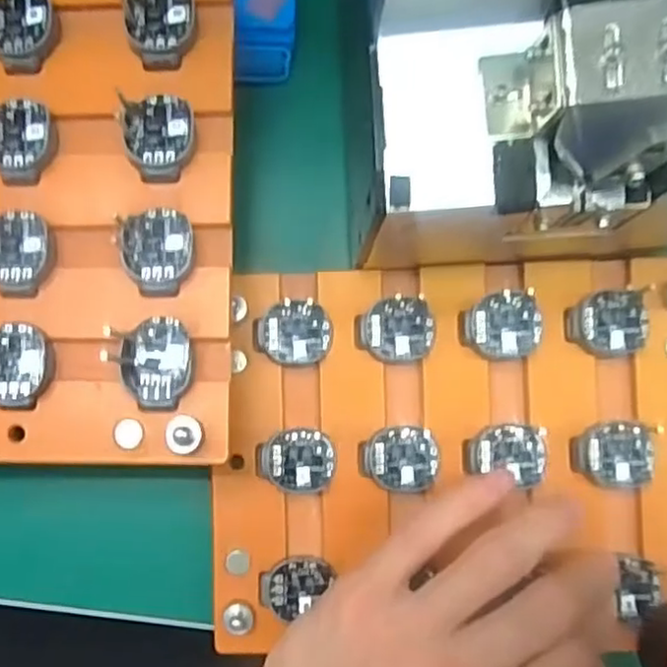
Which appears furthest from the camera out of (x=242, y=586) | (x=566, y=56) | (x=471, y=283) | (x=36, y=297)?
(x=471, y=283)

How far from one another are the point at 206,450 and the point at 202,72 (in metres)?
0.13

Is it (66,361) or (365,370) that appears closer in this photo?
(66,361)

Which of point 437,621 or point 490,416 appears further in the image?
point 490,416

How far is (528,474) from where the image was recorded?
0.26 meters

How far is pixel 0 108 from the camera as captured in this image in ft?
0.76

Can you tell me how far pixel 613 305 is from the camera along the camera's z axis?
0.901 ft

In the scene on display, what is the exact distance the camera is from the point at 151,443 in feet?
0.71

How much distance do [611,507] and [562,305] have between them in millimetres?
79

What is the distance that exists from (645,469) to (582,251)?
3.36 inches

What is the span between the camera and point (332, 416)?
10.34 inches

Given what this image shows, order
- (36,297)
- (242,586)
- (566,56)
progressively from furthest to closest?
(242,586)
(36,297)
(566,56)

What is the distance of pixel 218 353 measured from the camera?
229 mm

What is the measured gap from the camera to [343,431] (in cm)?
26.2

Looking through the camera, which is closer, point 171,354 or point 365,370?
point 171,354

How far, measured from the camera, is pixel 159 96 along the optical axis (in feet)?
0.78

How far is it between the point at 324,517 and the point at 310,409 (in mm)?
42

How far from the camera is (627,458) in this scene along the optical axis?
26.5cm

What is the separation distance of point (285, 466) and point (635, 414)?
0.13m

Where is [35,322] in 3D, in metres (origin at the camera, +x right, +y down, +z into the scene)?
(-0.103, -0.004, 0.222)

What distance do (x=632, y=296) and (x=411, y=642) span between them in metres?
0.16

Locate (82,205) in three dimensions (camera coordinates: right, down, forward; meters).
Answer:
(-0.088, -0.044, 0.232)

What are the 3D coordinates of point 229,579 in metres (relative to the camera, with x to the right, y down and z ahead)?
(-0.040, 0.096, 0.248)
